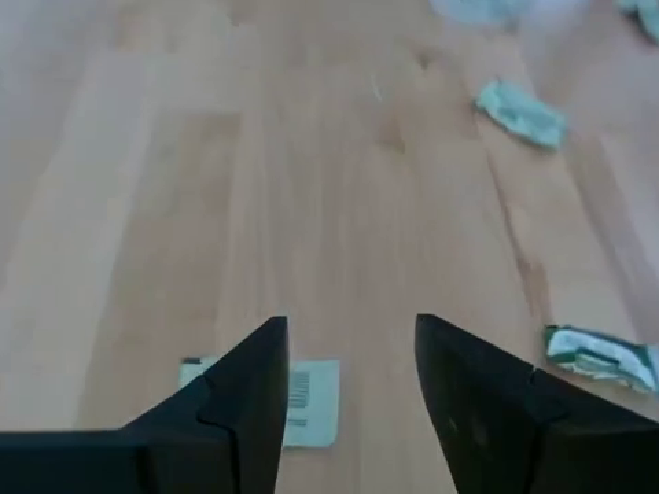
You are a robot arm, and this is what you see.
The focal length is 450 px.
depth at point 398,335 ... 19 centimeters.
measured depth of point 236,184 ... 22 centimeters.
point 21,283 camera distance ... 18 centimeters.
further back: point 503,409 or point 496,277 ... Point 496,277.
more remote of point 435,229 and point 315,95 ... Point 315,95.
